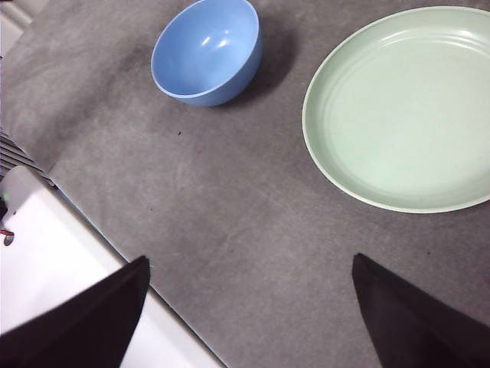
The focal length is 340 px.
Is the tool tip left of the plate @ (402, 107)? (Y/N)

Y

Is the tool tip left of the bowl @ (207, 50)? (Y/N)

N

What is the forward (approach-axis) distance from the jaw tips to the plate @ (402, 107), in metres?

approximately 0.229 metres

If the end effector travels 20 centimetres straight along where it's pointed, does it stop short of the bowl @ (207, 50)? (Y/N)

Y

